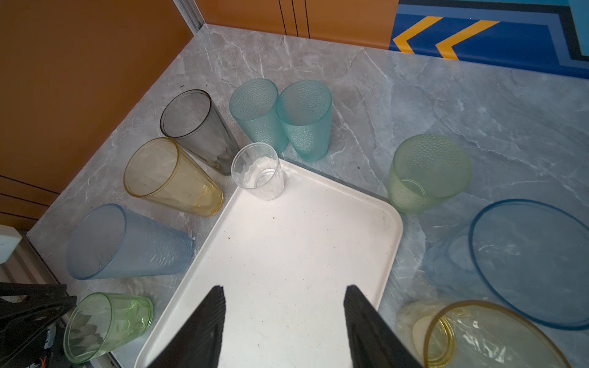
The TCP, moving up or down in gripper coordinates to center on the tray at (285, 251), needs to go 16 cm down.
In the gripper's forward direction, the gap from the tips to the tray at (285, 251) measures 18 cm.
